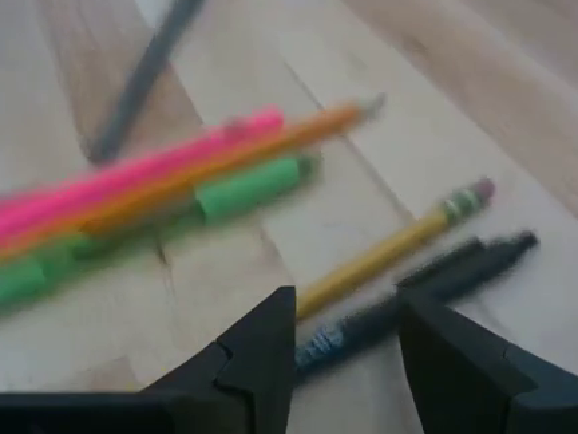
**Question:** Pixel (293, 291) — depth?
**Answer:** Approximately 10.4 cm

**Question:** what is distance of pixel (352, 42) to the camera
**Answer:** Approximately 19.2 cm

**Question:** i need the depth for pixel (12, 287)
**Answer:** Approximately 13.1 cm

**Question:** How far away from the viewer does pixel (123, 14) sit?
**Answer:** Approximately 22.2 cm

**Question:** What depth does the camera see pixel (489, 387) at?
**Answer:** Approximately 6.1 cm

